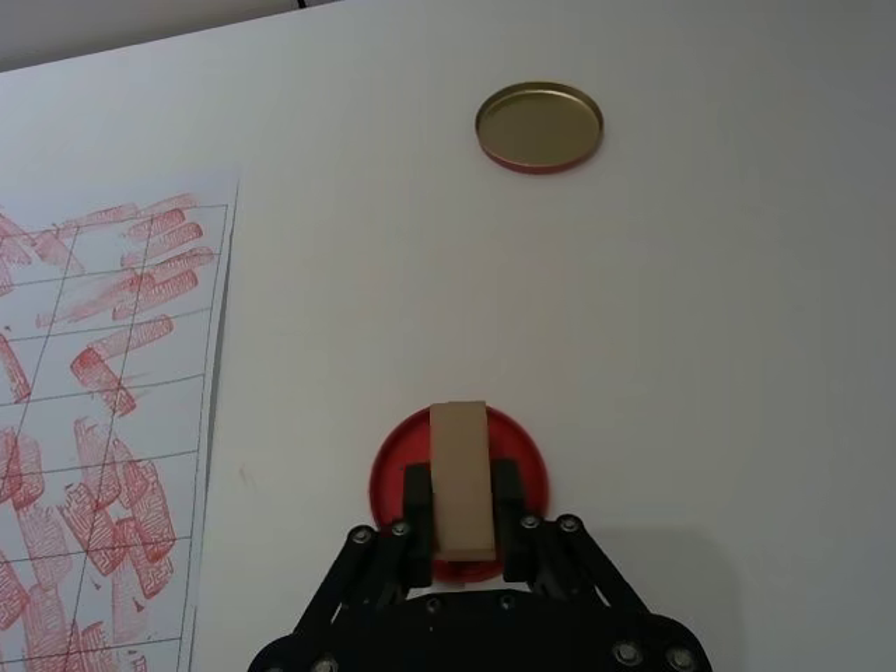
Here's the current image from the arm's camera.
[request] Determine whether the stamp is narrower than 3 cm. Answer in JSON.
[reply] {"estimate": true}
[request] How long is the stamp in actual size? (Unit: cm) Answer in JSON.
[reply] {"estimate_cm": 4.7}
